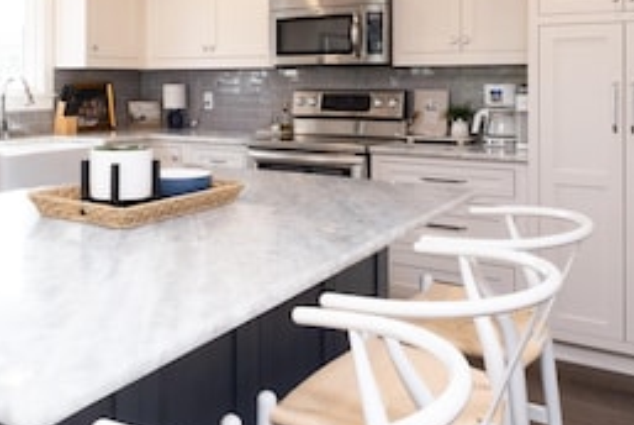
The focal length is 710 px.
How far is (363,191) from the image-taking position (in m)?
2.34

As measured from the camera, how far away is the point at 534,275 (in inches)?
65.0

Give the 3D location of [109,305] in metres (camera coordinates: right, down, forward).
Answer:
(-0.33, 0.14, 1.12)

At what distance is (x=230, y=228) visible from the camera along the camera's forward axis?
68.2 inches

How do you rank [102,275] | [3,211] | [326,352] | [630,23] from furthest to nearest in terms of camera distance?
1. [630,23]
2. [326,352]
3. [3,211]
4. [102,275]

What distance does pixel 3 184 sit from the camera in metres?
3.44

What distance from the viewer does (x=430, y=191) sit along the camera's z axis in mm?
2384

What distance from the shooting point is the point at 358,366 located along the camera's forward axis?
1131 millimetres

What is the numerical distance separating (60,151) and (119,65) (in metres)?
1.11

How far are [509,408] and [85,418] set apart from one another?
35.7 inches

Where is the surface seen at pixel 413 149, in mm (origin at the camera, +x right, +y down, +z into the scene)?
(474, -340, 3741)

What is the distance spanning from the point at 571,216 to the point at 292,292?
1.06 m

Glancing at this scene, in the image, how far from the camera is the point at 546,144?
136 inches

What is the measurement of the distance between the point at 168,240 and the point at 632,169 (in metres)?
2.41

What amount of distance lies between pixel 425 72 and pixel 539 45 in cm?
91

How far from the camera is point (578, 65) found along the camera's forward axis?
10.9ft

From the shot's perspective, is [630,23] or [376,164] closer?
[630,23]

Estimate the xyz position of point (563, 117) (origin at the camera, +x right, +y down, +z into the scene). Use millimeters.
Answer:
(1103, -455, 3400)

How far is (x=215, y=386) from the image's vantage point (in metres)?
1.74

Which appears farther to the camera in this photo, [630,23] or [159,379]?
[630,23]

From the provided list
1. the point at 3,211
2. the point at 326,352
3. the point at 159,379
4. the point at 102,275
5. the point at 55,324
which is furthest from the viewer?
the point at 326,352

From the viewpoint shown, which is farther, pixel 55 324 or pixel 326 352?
pixel 326 352

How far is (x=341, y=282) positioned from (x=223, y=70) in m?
3.03
